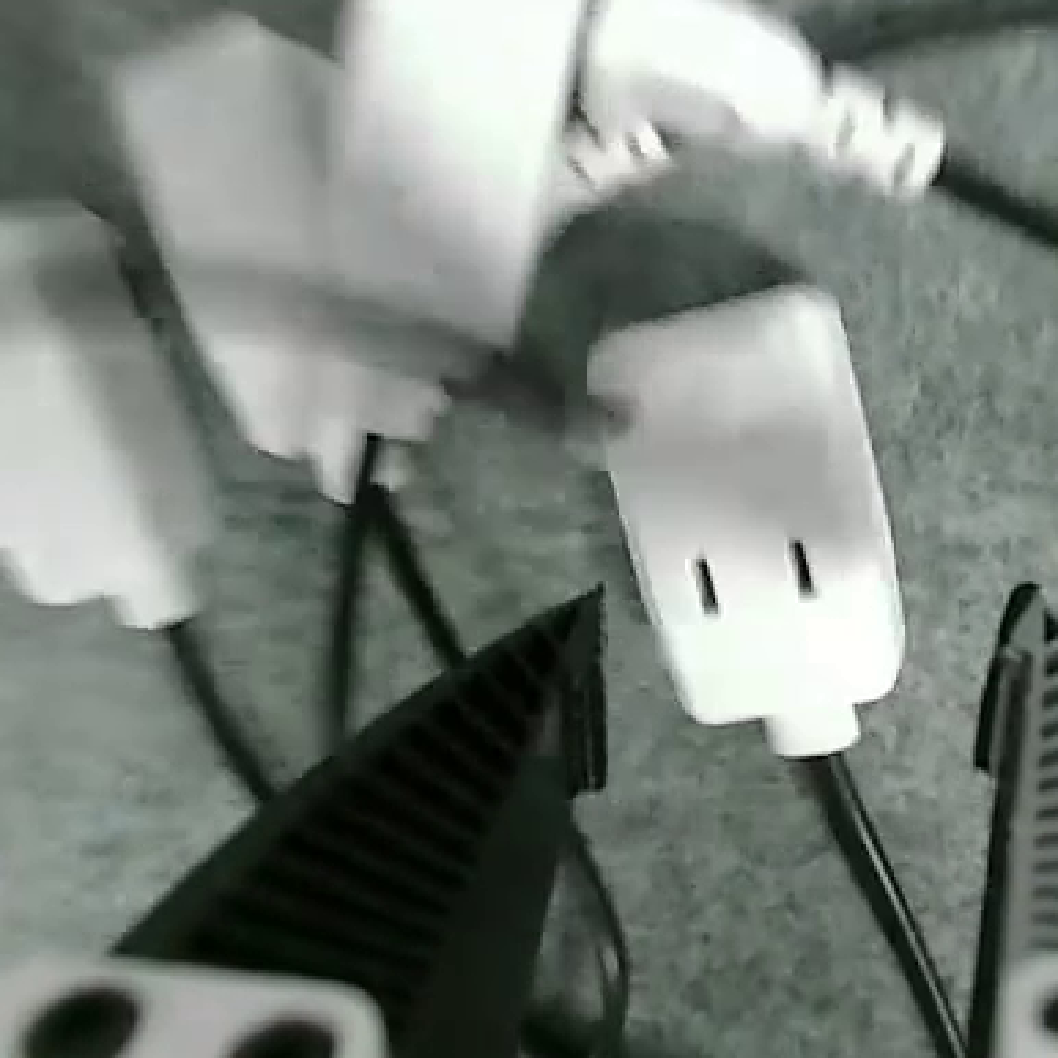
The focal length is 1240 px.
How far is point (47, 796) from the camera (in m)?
0.20
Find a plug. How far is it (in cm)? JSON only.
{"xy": [741, 464], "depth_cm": 13.9}
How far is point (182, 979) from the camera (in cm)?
7.5
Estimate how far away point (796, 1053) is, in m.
0.17
